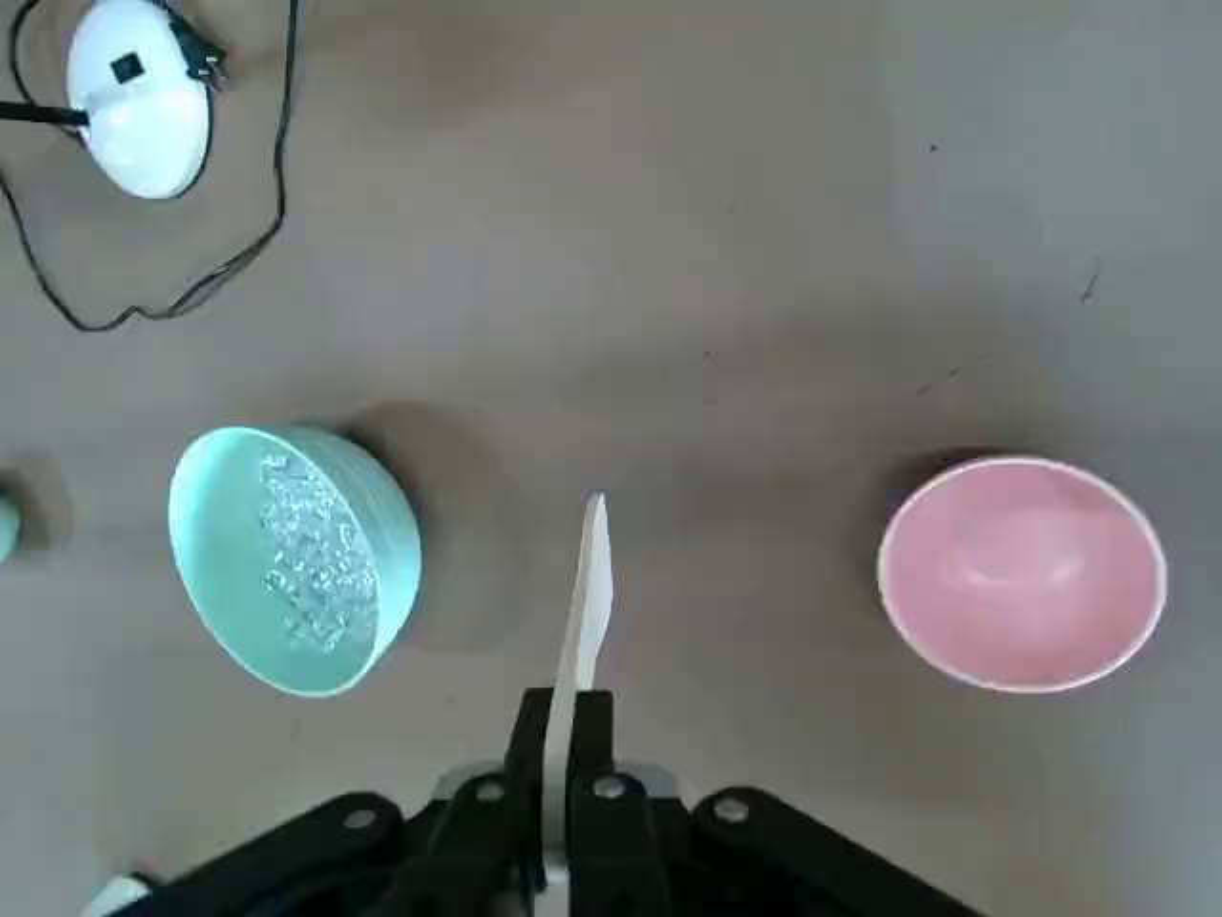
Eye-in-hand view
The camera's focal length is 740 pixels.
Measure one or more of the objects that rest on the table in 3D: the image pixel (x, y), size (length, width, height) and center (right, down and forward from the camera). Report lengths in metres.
1. pink bowl: [1005, 574], [0.117, 0.112, 0.055], [0.201, 0.051, 0.372] m

